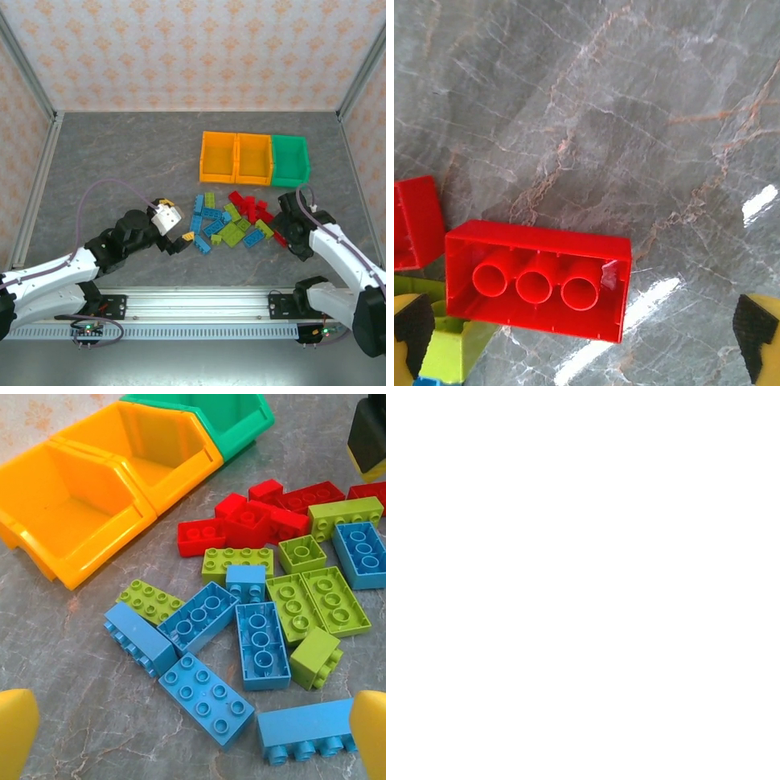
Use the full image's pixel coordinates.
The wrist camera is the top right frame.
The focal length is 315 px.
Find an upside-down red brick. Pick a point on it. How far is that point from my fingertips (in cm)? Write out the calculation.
Where the fingertips would meet: pixel (582, 308), depth ≈ 9.3 cm
Upside-down red brick: pixel (538, 277), depth ≈ 11.5 cm
Forward = object depth - fingertip depth = 11.5 - 9.3 = 2.2 cm
Right of the fingertips ≈ -1.6 cm
Down from the fingertips ≈ -0.3 cm
Straight-line distance = √(forward² + right² + down²) = √(2.2² + (-1.6)² + (-0.3)²) = 2.7 cm
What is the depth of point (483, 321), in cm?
12.3
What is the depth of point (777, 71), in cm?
10.4
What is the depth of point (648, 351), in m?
0.131
